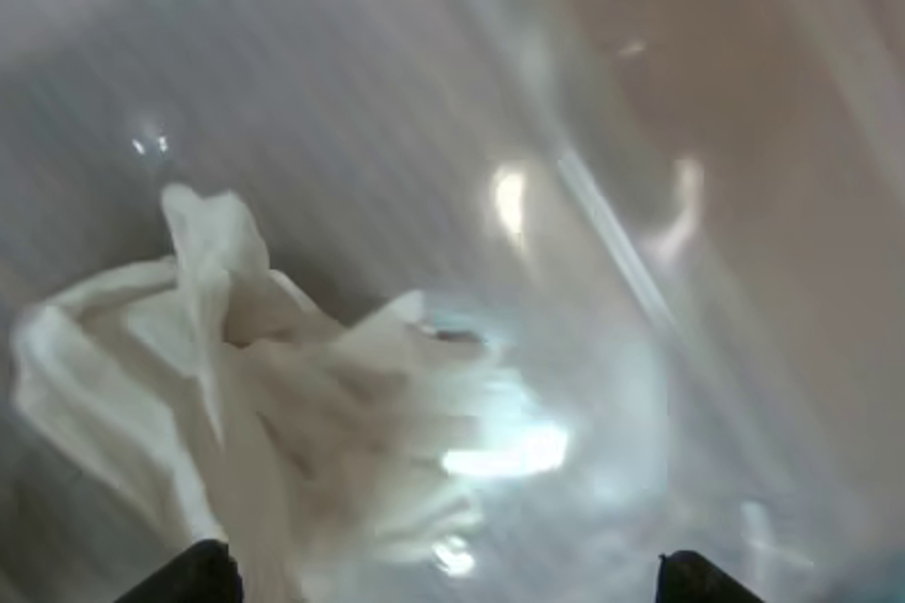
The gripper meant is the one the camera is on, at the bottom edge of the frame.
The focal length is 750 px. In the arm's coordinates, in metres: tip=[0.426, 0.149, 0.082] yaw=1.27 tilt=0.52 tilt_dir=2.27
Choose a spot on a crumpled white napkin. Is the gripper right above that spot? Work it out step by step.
Crumpled white napkin: pixel (266, 419)
Where the gripper would land: (342, 452)
Error right in the image ≈ -0.018 m
Error up in the image ≈ 0.009 m
Image right, in the arm's axes = (cos(yaw), sin(yaw)) = (cos(1.27), sin(1.27)) = (0.296, 0.955)
Image up, in the arm's axes = (-sin(yaw), cos(yaw)) = (-0.955, 0.296)
Move = error right * image right + error up * image up = -0.018 * (0.296, 0.955) + 0.009 * (-0.955, 0.296) = (-0.014, -0.015) m
Target = tip + move = (0.426, 0.149) + (-0.014, -0.015) = (0.412, 0.134) m
Length of the move = sqrt((-0.014)^2 + (-0.015)^2) = 0.021 m
Lined up (within 0.02 m)? 0.021 >= 0.02, so no
